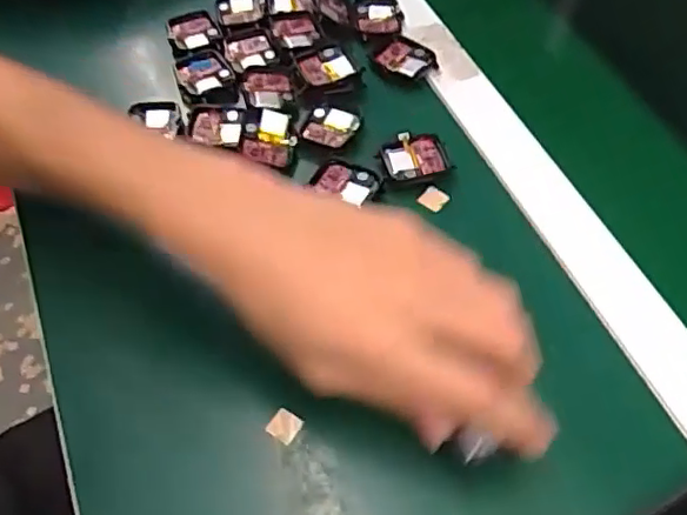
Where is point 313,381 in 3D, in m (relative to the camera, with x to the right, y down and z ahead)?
(-0.014, 0.058, 0.326)

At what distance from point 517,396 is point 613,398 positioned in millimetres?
114

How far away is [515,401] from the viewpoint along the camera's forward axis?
1.002ft

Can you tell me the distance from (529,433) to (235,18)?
40.2 cm

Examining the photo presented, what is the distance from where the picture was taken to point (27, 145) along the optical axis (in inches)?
13.97

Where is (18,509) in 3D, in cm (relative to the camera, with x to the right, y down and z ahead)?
(-24.2, 18.7, 51.4)

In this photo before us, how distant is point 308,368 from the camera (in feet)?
1.057

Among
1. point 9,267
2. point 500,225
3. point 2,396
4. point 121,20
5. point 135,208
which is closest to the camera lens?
point 135,208

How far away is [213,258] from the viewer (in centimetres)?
32.6

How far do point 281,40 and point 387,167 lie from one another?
0.470 ft

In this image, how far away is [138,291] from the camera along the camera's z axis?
0.442m

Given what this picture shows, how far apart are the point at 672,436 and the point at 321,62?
334 mm

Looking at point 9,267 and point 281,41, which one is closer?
point 281,41

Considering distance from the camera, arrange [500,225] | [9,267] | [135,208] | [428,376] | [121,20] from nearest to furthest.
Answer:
1. [428,376]
2. [135,208]
3. [500,225]
4. [121,20]
5. [9,267]

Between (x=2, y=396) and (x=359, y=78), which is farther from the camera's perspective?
(x=2, y=396)

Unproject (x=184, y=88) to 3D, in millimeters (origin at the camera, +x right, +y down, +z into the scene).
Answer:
(-118, -125, 511)

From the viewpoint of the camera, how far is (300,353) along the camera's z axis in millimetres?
320

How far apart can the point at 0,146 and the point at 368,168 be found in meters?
0.218

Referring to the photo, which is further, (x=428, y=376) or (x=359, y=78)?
(x=359, y=78)

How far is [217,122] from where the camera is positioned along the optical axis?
0.482 meters

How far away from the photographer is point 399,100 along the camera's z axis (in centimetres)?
49.2

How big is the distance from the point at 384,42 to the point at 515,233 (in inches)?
7.49

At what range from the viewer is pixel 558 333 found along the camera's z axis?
41.2cm
